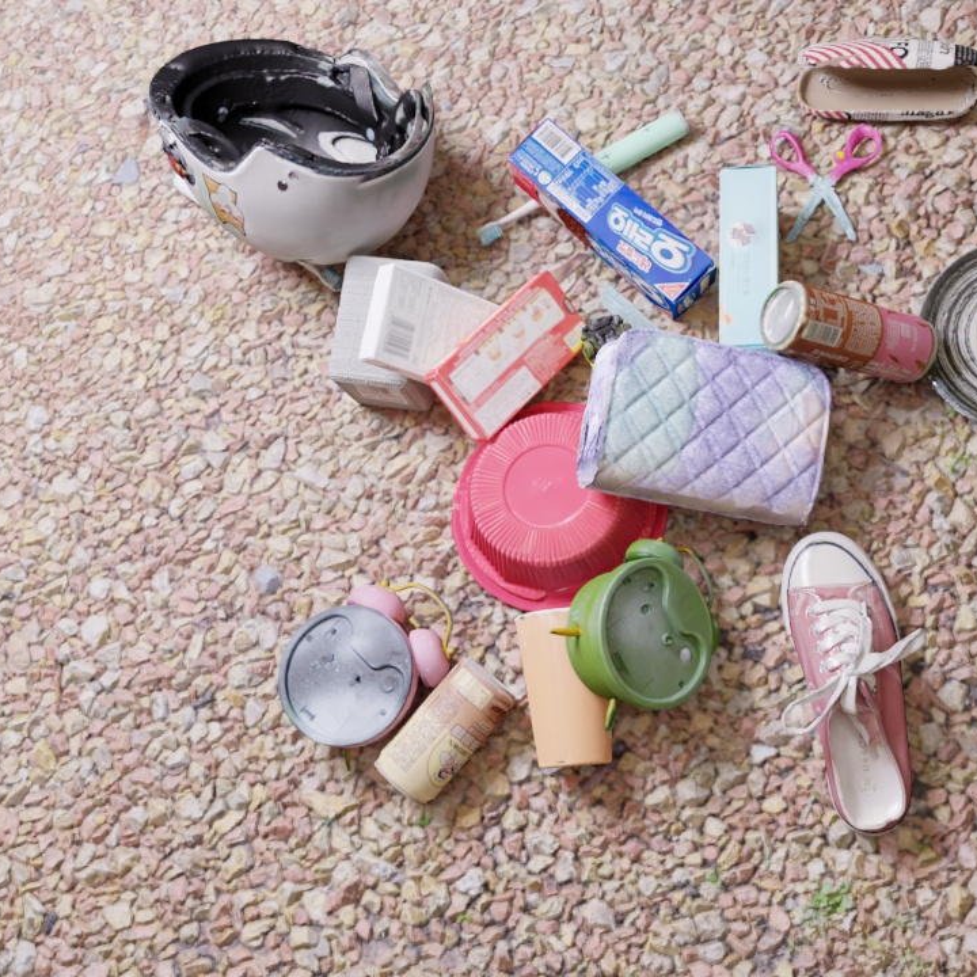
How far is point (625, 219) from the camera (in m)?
1.08
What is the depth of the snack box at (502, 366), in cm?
107.7
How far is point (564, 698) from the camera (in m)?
0.97
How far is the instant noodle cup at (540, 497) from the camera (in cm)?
105.9
